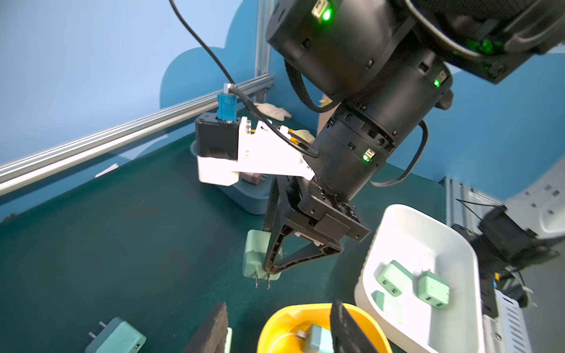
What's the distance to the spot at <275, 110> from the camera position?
Looking through the camera, the spot at <275, 110> is about 27.2 inches away.
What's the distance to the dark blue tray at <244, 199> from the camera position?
Looking through the camera, the dark blue tray at <244, 199> is about 15.4 inches away.
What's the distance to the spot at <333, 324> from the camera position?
Looking through the camera, the spot at <333, 324> is about 3.2 inches away.
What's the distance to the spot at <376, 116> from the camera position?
Looking through the camera, the spot at <376, 116> is about 5.6 inches away.
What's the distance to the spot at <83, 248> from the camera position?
Looking through the camera, the spot at <83, 248> is about 12.5 inches away.
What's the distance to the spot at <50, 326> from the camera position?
Looking through the camera, the spot at <50, 326> is about 9.8 inches away.
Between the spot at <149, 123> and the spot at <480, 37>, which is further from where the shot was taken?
From the camera's viewpoint, the farther of the spot at <480, 37> and the spot at <149, 123> is the spot at <149, 123>.
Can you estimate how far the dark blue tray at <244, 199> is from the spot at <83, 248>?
The actual distance between the spot at <83, 248> and the dark blue tray at <244, 199> is close to 10.5 inches.
